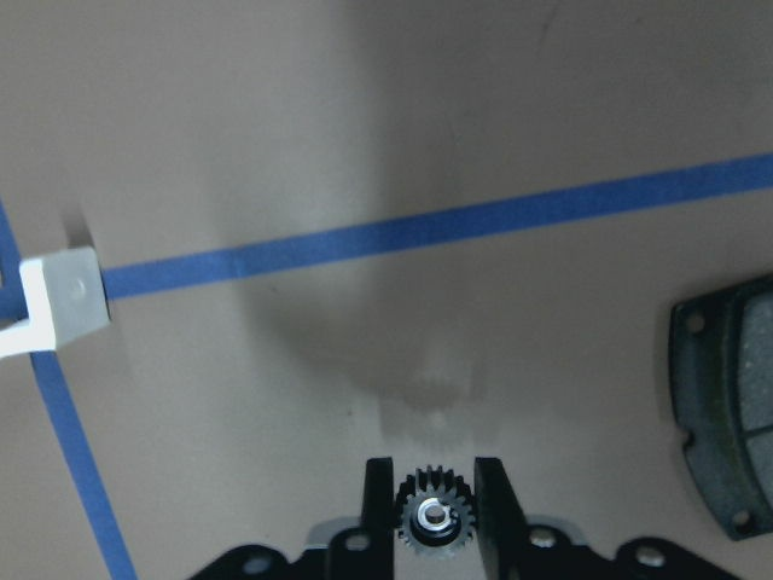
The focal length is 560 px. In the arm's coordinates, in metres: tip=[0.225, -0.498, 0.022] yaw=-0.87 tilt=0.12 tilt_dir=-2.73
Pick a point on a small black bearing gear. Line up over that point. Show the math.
Small black bearing gear: pixel (436, 514)
Where the gripper would land: (433, 493)
Error right in the image ≈ 0.000 m
Error up in the image ≈ -0.003 m
Image right, in the arm's axes = (cos(yaw), sin(yaw)) = (cos(-0.87), sin(-0.87)) = (0.645, -0.764)
Image up, in the arm's axes = (-sin(yaw), cos(yaw)) = (0.764, 0.645)
Move = error right × image right + error up × image up = 0.000 × (0.645, -0.764) + (-0.003) × (0.764, 0.645) = (-0.002, -0.002) m
Goal = tip + move = (0.225, -0.498) + (-0.002, -0.002) = (0.223, -0.500) m
Distance to move = √((-0.002)² + (-0.002)²) = 0.003 m
Already lined up (within 0.02 m)? 0.003 < 0.02, so yes
